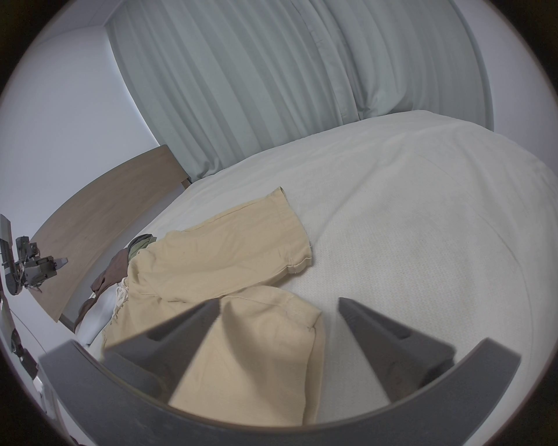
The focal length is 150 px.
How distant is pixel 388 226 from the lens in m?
0.140

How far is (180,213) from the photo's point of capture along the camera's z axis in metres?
0.602

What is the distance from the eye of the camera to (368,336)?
61 mm

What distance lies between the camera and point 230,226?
0.263 meters

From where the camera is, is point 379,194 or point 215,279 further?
point 379,194

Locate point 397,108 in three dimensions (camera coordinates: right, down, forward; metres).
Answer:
(0.765, -0.737, 0.648)

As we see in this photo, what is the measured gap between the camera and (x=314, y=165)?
382 mm

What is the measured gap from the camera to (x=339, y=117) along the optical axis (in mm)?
814

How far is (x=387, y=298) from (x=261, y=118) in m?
1.140

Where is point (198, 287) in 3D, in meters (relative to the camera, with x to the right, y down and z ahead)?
(-0.086, 0.068, 0.144)

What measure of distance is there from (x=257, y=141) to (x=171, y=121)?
2.509ft

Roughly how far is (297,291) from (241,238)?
0.394ft

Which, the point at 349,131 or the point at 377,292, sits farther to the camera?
the point at 349,131

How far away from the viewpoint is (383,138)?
1.223ft

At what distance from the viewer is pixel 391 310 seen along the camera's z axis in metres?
0.084

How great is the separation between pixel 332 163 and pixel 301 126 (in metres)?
0.753

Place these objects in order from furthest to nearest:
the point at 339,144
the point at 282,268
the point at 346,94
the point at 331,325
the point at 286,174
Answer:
the point at 346,94, the point at 339,144, the point at 286,174, the point at 282,268, the point at 331,325

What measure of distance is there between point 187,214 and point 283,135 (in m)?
0.828

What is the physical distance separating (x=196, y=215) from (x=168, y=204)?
2.770 feet

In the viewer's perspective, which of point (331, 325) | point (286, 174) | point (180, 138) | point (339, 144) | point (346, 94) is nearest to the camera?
point (331, 325)

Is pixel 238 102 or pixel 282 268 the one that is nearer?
pixel 282 268

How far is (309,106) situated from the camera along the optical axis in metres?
0.824

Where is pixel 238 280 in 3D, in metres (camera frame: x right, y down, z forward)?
(-0.038, 0.053, 0.134)
